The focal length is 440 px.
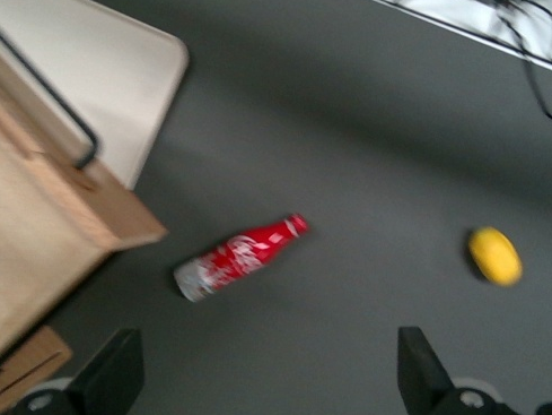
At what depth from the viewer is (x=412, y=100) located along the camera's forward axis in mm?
626

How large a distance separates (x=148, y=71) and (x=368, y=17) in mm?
331

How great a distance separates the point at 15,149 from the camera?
31.6cm

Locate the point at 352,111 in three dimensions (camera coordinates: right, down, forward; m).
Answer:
(0.112, -0.141, 0.627)

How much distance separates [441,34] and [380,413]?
56.6 cm

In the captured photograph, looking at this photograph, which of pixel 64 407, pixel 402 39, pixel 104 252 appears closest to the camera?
pixel 64 407

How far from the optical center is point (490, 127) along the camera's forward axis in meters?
0.627

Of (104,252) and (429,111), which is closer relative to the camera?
(104,252)

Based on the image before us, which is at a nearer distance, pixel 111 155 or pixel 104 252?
pixel 104 252

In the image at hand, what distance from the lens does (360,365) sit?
64.3 centimetres

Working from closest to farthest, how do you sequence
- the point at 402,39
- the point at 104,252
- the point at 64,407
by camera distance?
the point at 64,407, the point at 104,252, the point at 402,39

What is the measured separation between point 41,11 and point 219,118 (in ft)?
0.981

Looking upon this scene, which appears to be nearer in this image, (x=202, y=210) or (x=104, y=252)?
(x=104, y=252)

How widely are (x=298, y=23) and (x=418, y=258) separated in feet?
1.269

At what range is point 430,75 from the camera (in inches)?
24.58

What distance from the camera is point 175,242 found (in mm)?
638

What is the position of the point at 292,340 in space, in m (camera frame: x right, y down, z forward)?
(0.025, 0.193, 0.642)

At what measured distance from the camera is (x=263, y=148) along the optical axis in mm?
630

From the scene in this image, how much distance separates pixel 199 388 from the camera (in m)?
0.646

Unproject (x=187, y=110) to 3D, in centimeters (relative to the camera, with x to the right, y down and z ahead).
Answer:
(-12.7, -14.1, 62.9)

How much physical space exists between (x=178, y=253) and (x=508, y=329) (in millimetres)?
499

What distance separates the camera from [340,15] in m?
0.622

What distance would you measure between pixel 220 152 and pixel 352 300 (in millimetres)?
289
